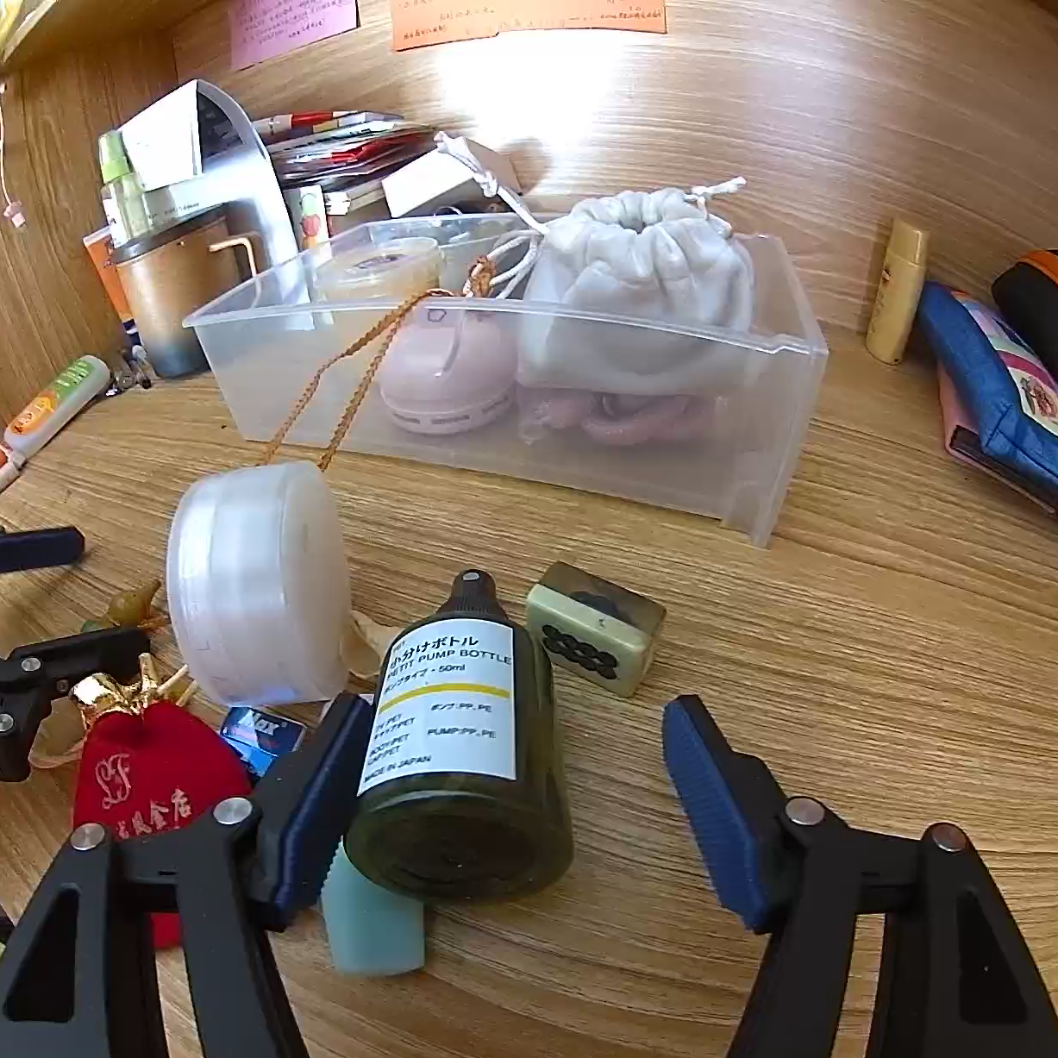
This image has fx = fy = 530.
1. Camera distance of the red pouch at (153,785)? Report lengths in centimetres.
It's roughly 10 cm from the lens.
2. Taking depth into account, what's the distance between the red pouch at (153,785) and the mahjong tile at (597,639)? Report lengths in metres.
My estimate is 0.12 m.
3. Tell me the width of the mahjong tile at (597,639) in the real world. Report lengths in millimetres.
35 mm wide.
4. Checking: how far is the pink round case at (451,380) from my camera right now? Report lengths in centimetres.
18 cm, roughly.
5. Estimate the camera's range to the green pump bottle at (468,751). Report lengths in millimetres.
The camera is 84 mm from the green pump bottle at (468,751).
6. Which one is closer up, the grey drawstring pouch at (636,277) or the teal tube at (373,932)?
The teal tube.
